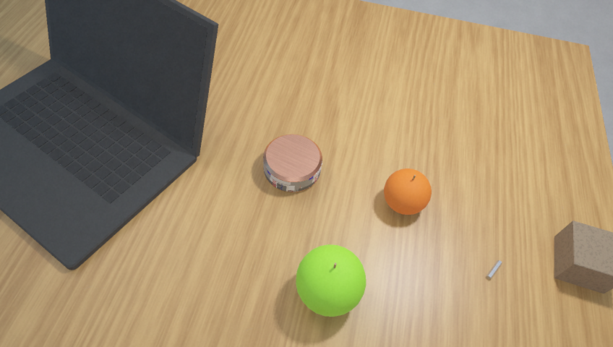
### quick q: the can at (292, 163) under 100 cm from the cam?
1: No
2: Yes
2

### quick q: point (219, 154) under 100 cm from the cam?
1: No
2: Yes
2

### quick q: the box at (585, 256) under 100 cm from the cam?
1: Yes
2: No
1

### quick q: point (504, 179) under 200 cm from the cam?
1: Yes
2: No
1

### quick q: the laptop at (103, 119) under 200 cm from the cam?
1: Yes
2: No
1

